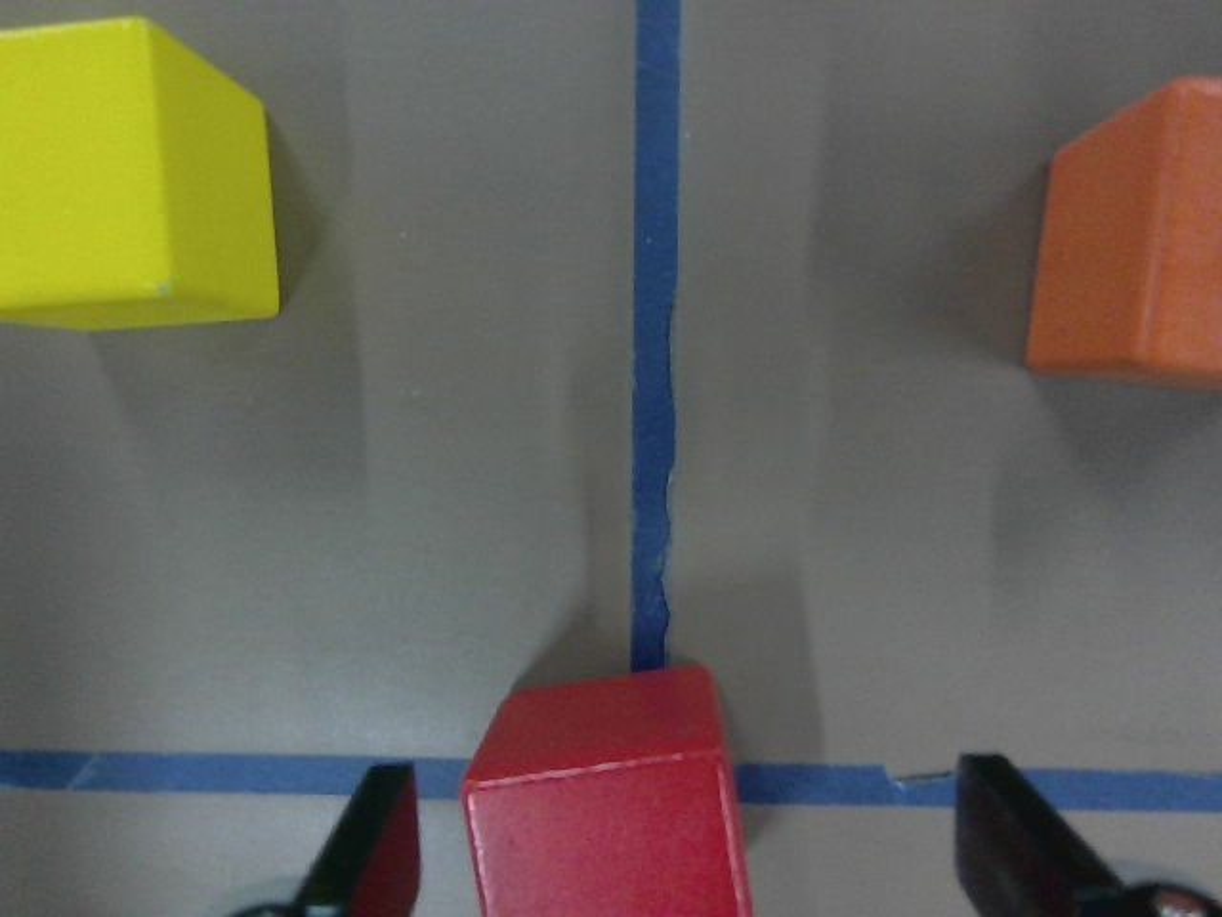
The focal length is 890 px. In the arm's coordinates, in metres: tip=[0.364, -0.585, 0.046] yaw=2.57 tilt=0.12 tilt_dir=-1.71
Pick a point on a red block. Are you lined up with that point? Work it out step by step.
Red block: pixel (600, 801)
Where the gripper would land: (680, 778)
Error right in the image ≈ -0.014 m
Error up in the image ≈ -0.003 m
Image right, in the arm's axes = (cos(yaw), sin(yaw)) = (cos(2.57), sin(2.57)) = (-0.841, 0.541)
Image up, in the arm's axes = (-sin(yaw), cos(yaw)) = (-0.541, -0.841)
Move = error right × image right + error up × image up = -0.014 × (-0.841, 0.541) + (-0.003) × (-0.541, -0.841) = (0.013, -0.005) m
New position = tip + move = (0.364, -0.585) + (0.013, -0.005) = (0.377, -0.590) m
Length of the move = √(0.013² + (-0.005)²) = 0.014 m
Lined up (within 0.02 m)? 0.014 < 0.02, so yes
